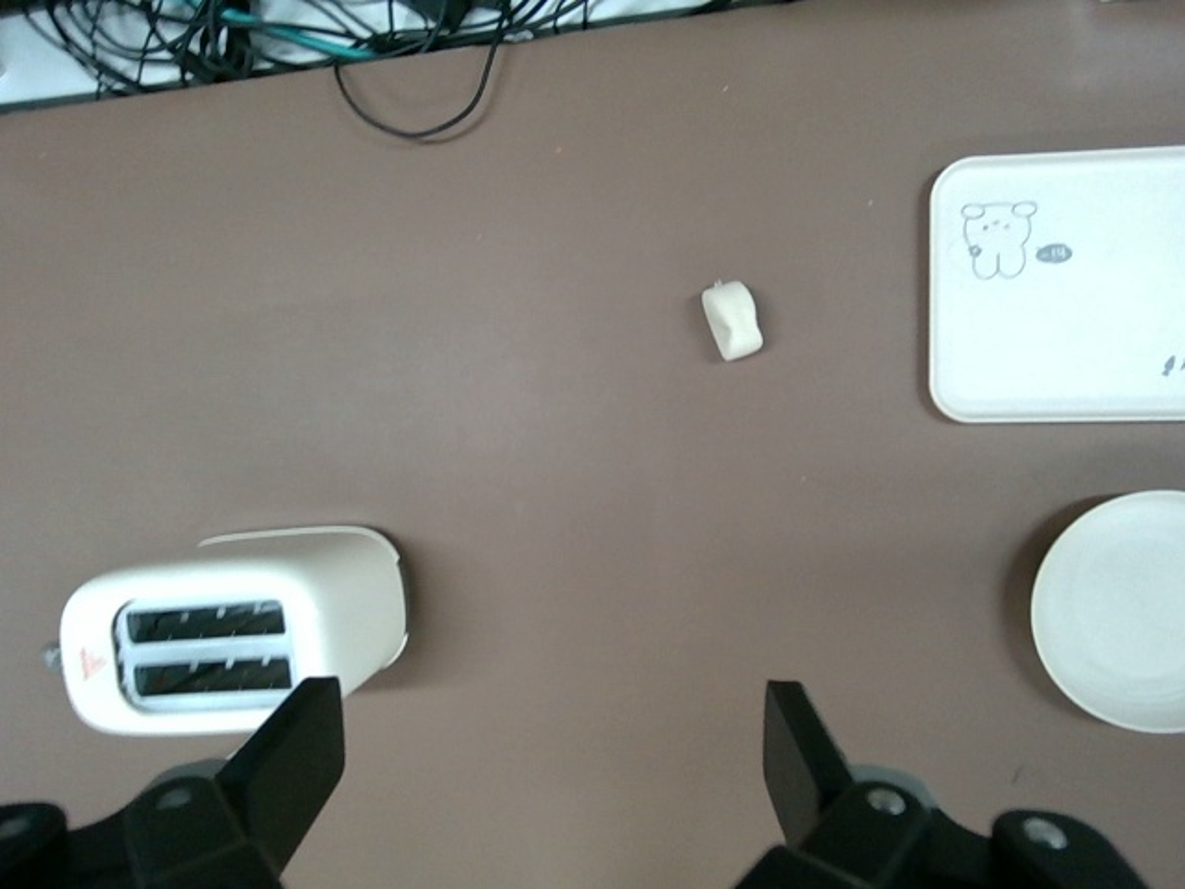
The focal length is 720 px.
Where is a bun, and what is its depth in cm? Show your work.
Location: (735, 321)
Edge pixels: (721, 283), (745, 356)
Size in the image = √((745 - 721)² + (356 - 283)²) = 77 px
Real size ≈ 6.6 cm
Distance from the camera = focal length · real size / size in the image = 720 · 6.6 / 77 = 61.7 cm
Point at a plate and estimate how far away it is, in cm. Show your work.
Location: (1121, 636)
Edge pixels: (1107, 500), (1107, 723)
Size in the image = 723 - 500 = 223 px
Real size ≈ 18.5 cm
Distance from the camera = focal length · real size / size in the image = 720 · 18.5 / 223 = 59.7 cm
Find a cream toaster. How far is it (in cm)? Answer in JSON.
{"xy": [232, 632], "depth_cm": 56.2}
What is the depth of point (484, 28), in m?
0.651
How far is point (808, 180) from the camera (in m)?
0.621
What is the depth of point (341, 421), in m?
0.681
